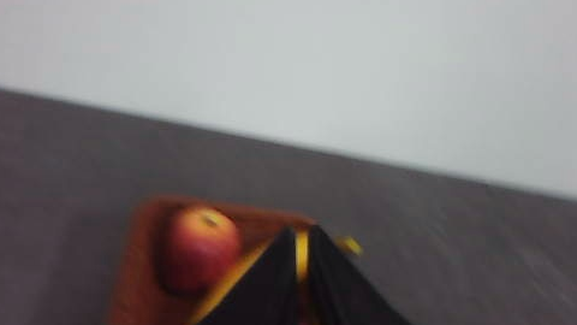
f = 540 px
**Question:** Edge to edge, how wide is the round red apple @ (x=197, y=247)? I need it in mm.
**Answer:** 82 mm

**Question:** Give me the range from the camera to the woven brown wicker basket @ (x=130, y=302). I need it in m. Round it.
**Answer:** 0.42 m

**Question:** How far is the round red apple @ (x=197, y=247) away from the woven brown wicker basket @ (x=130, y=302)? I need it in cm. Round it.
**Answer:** 7 cm

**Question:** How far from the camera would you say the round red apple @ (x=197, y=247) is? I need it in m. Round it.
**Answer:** 0.47 m

